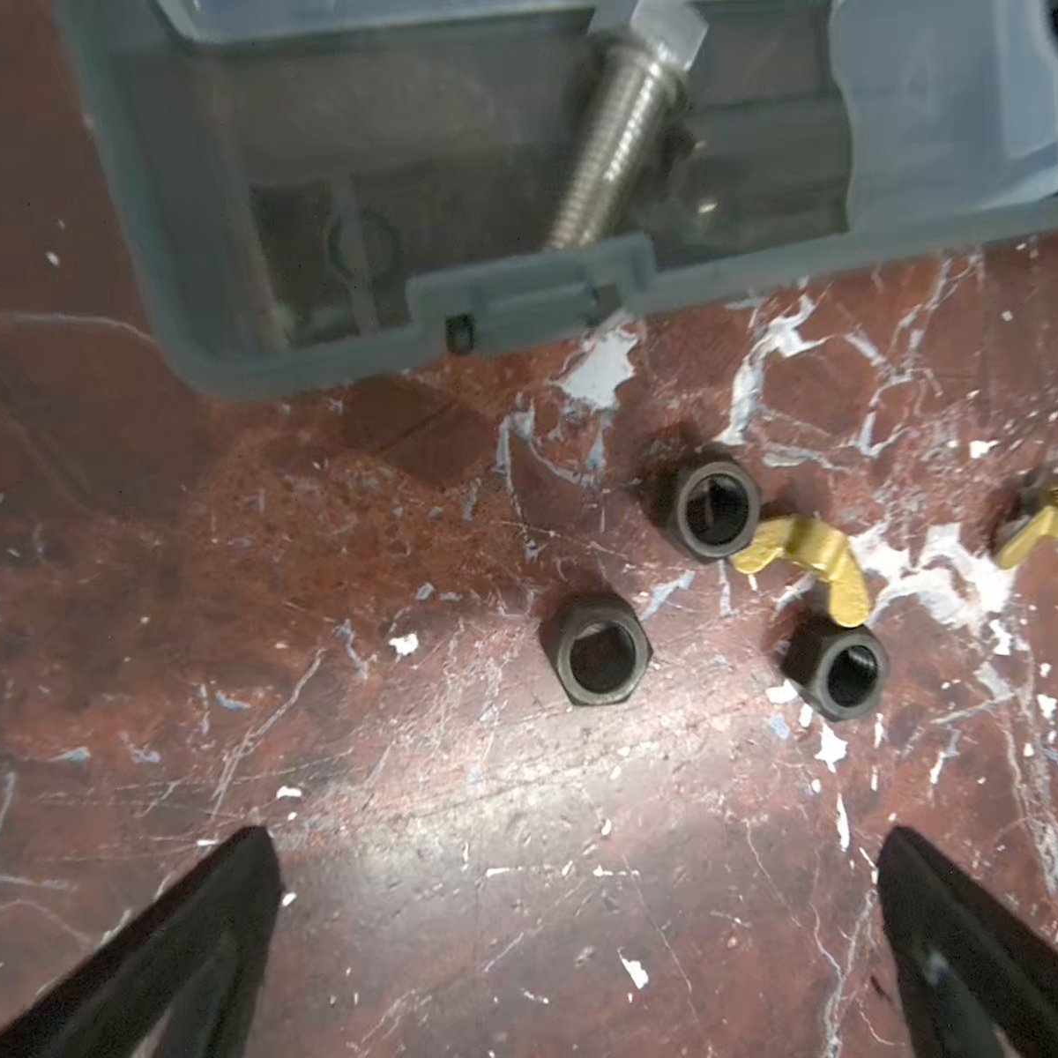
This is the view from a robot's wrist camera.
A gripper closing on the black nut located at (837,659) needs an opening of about 27 mm.
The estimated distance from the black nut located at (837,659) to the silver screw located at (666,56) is 141 mm.
